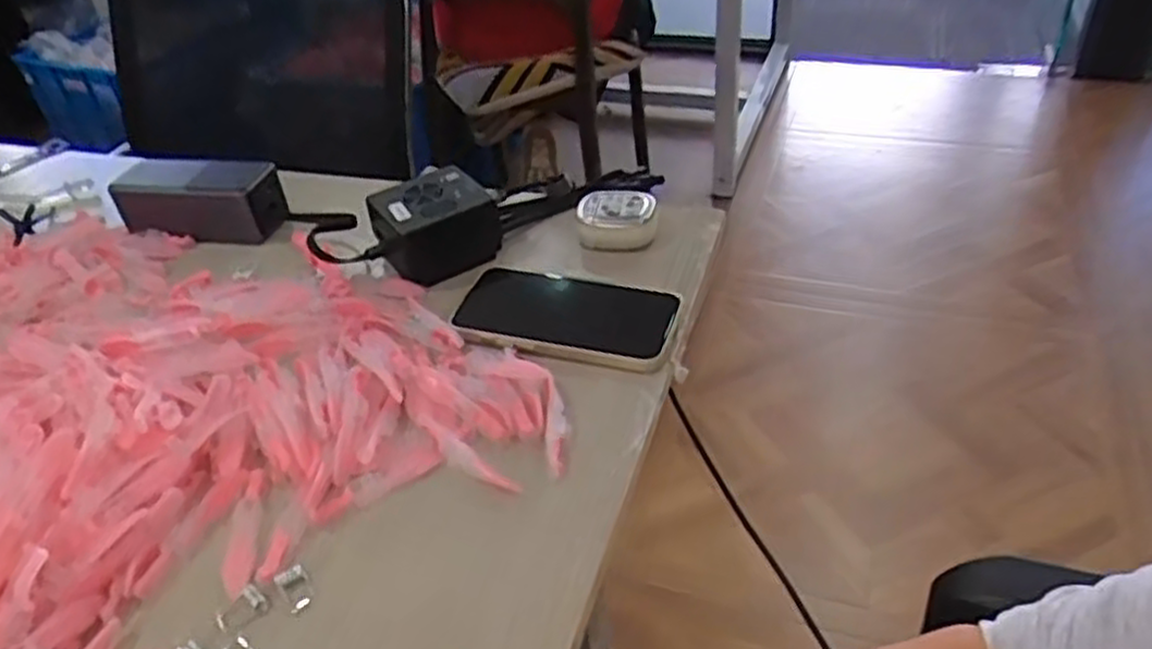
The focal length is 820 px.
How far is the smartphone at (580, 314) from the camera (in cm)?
54.0
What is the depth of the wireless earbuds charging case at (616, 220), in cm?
61.1
